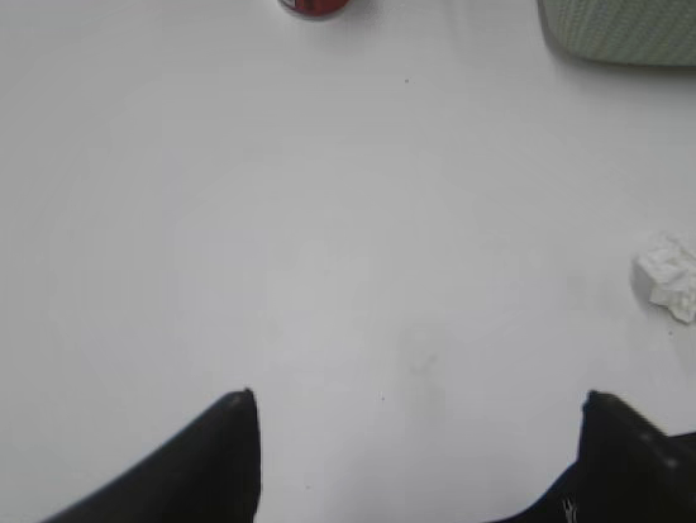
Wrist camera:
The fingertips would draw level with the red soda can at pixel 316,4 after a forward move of 35.1 cm.
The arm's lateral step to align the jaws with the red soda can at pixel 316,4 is 6.5 cm left.
